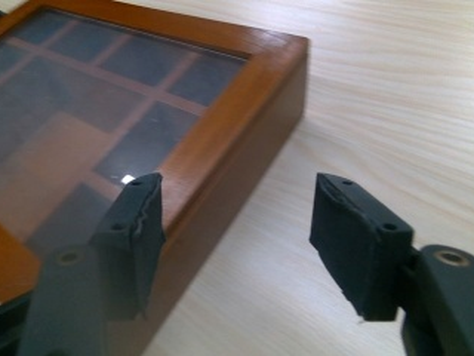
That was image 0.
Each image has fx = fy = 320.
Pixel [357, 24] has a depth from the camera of 286 mm.
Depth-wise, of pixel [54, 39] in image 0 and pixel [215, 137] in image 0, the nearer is pixel [215, 137] in image 0.
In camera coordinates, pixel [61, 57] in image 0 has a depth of 229 mm.
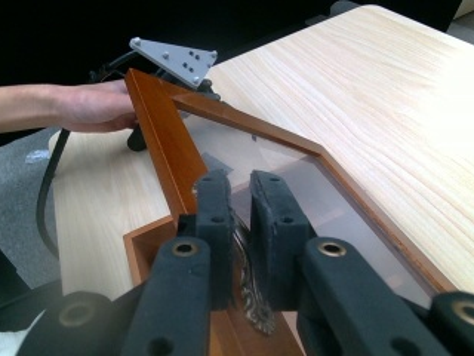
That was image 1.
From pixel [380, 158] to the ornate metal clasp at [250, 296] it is 316 mm.
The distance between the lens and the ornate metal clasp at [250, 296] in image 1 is 96 mm.
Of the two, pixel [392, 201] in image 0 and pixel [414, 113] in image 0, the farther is pixel [414, 113] in image 0.
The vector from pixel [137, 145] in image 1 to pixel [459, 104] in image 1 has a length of 399 mm.
